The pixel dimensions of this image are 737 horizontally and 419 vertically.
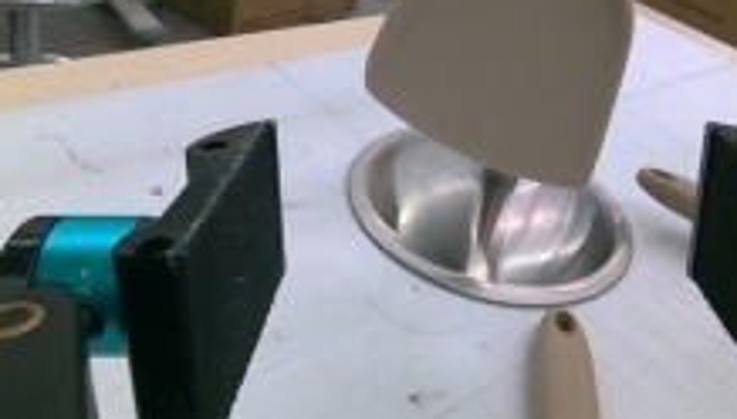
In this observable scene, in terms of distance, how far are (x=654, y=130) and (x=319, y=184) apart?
9.83 inches

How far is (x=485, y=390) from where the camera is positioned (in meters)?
0.28

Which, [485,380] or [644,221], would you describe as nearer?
[485,380]

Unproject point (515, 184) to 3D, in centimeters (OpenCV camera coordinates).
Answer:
(7.7, -1.4, 38.1)

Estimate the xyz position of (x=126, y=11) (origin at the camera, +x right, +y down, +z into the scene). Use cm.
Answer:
(-57.6, -47.5, 176.3)

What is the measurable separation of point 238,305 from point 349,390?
19.4 cm

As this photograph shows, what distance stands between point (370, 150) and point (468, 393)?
158mm

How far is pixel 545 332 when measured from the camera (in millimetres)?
294

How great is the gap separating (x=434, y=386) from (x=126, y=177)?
0.18 metres

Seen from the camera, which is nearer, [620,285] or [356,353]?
[356,353]

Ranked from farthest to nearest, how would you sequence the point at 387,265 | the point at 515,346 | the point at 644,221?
the point at 644,221
the point at 387,265
the point at 515,346

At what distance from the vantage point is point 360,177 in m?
0.38

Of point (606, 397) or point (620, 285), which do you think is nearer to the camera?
point (606, 397)

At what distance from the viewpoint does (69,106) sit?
0.39 metres

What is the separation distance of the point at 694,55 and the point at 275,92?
15.34 inches

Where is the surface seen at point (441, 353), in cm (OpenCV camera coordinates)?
(2.9, 5.6, 29.6)

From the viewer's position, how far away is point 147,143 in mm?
378

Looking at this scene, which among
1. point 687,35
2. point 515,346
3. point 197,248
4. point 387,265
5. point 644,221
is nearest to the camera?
point 197,248

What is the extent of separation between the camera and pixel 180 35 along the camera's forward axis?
1.86 metres

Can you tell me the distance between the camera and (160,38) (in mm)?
1807

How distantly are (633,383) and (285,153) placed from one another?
204 mm

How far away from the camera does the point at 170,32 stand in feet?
6.10

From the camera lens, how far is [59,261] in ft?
0.27
